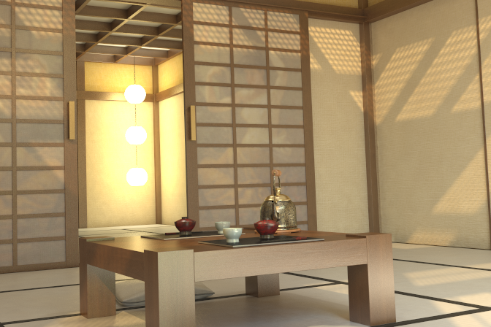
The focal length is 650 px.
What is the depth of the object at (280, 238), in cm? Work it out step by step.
Edges: (260, 238), (305, 237)
Physical size ≈ 17.2 cm
Apparent size = √((305 - 260)² + (238 - 237)²) = 45 px
Depth = focal length × physical size / apparent size = 650 × 17.2 / 45 = 248.4 cm
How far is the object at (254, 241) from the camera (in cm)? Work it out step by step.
Edges: (214, 245), (320, 237)
Physical size ≈ 41.5 cm
Apparent size = √((320 - 214)² + (245 - 237)²) = 106 px
Depth = focal length × physical size / apparent size = 650 × 41.5 / 106 = 254.5 cm
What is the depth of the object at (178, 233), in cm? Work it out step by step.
Edges: (164, 233), (202, 233)
Physical size ≈ 18.4 cm
Apparent size = 202 - 164 = 38 px
Depth = focal length × physical size / apparent size = 650 × 18.4 / 38 = 314.7 cm
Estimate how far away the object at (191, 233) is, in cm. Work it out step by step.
Edges: (164, 234), (203, 233)
Physical size ≈ 18.6 cm
Apparent size = √((203 - 164)² + (234 - 233)²) = 39 px
Depth = focal length × physical size / apparent size = 650 × 18.6 / 39 = 310.0 cm
